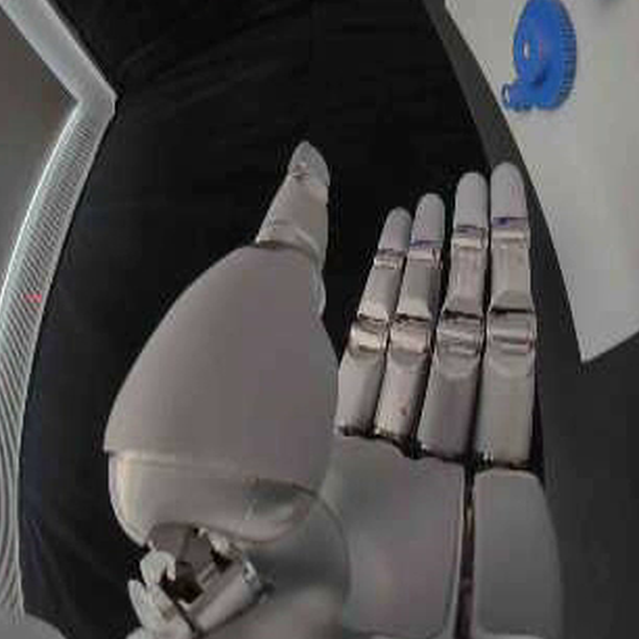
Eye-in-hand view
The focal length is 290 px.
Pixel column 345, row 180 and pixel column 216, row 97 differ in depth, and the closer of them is pixel column 345, row 180.
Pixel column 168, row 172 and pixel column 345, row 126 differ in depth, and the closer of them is pixel column 345, row 126.
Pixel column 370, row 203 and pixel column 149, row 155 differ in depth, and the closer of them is pixel column 370, row 203.
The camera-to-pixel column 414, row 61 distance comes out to 75.4cm.
